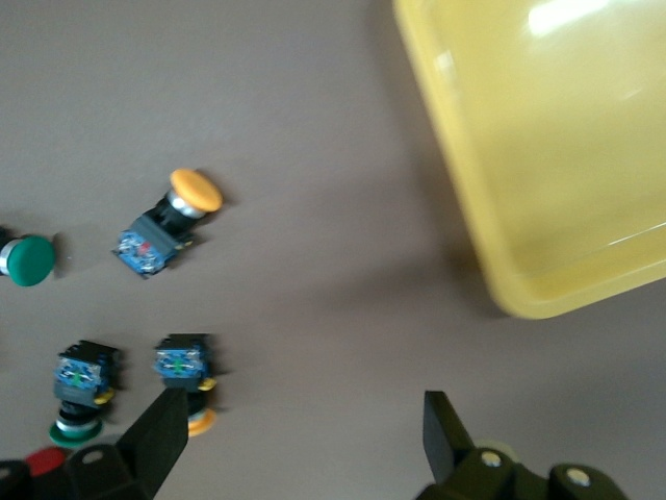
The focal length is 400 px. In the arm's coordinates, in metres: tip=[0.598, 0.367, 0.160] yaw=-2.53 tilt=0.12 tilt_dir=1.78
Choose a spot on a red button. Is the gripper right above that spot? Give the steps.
Red button: at (45, 460)
Spot straight below the gripper: (329, 281)
Error right in the picture ~ -0.252 m
Error up in the picture ~ -0.161 m
Picture right, in the arm's axes = (cos(yaw), sin(yaw)) = (cos(-2.53), sin(-2.53)) = (-0.819, -0.574)
Picture up, in the arm's axes = (-sin(yaw), cos(yaw)) = (0.574, -0.819)
Move = error right * picture right + error up * picture up = -0.252 * (-0.819, -0.574) + (-0.161) * (0.574, -0.819) = (0.114, 0.277) m
Target = tip + move = (0.598, 0.367) + (0.114, 0.277) = (0.712, 0.644) m
Distance to move = sqrt(0.114**2 + 0.277**2) = 0.300 m
Lined up (within 0.02 m)? 0.300 >= 0.02, so no
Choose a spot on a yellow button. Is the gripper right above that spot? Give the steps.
Yellow button: at (200, 193)
Spot straight below the gripper: (329, 281)
Error right in the picture ~ -0.089 m
Error up in the picture ~ 0.072 m
Picture right, in the arm's axes = (cos(yaw), sin(yaw)) = (cos(-2.53), sin(-2.53)) = (-0.819, -0.574)
Picture up, in the arm's axes = (-sin(yaw), cos(yaw)) = (0.574, -0.819)
Move = error right * picture right + error up * picture up = -0.089 * (-0.819, -0.574) + 0.072 * (0.574, -0.819) = (0.114, -0.008) m
Target = tip + move = (0.598, 0.367) + (0.114, -0.008) = (0.712, 0.359) m
Distance to move = sqrt(0.114**2 + (-0.008)**2) = 0.114 m
Lined up (within 0.02 m)? 0.114 >= 0.02, so no
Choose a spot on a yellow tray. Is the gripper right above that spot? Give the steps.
Yellow tray: at (544, 91)
Spot straight below the gripper: (329, 281)
Error right in the picture ~ 0.155 m
Error up in the picture ~ 0.141 m
Picture right, in the arm's axes = (cos(yaw), sin(yaw)) = (cos(-2.53), sin(-2.53)) = (-0.819, -0.574)
Picture up, in the arm's axes = (-sin(yaw), cos(yaw)) = (0.574, -0.819)
Move = error right * picture right + error up * picture up = 0.155 * (-0.819, -0.574) + 0.141 * (0.574, -0.819) = (-0.046, -0.204) m
Target = tip + move = (0.598, 0.367) + (-0.046, -0.204) = (0.552, 0.163) m
Distance to move = sqrt((-0.046)**2 + (-0.204)**2) = 0.209 m
Lined up (within 0.02 m)? 0.209 >= 0.02, so no
